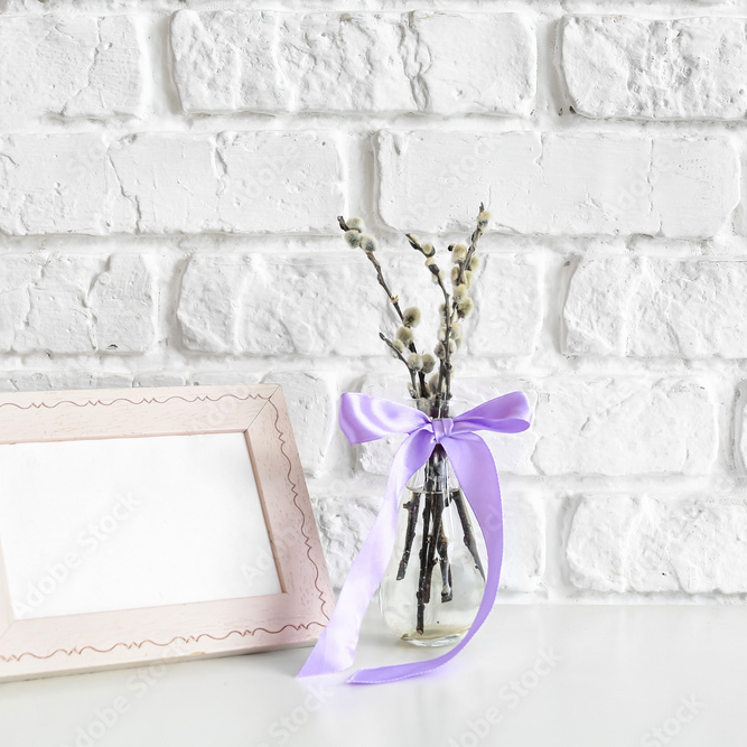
Need depth of the glass vase from the camera. No need to be exact.
~0.66 m
What's the range from the camera to the ribbon tail at (492, 530)? No need to be exact.
~0.65 m
which is nearer, the pink wooden picture frame or the painted brick at (345, 74)
The pink wooden picture frame
